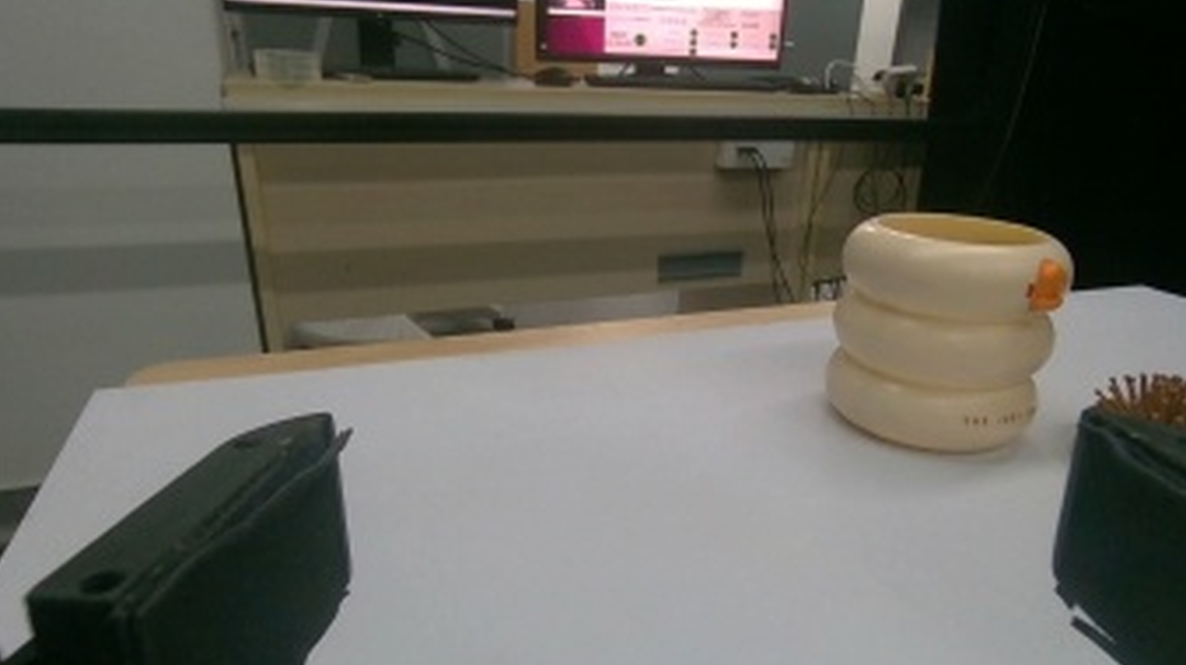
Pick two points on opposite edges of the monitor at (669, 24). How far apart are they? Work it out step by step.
True span ≈ 60.3 cm
Opposite edges: (537, 24), (781, 24)
Apparent span = 781 − 537 = 244 px
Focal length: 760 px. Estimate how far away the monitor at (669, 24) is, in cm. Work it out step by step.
Distance from the camera = focal length × true span / apparent span = 760 × 60.3 / 244 = 187.8 cm
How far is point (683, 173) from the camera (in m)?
1.589
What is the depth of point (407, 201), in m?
1.413
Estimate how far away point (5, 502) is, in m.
1.309
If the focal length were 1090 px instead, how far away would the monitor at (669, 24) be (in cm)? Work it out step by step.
Distance from the camera = focal length × true span / apparent span = 1090 × 60.3 / 244 = 269.4 cm
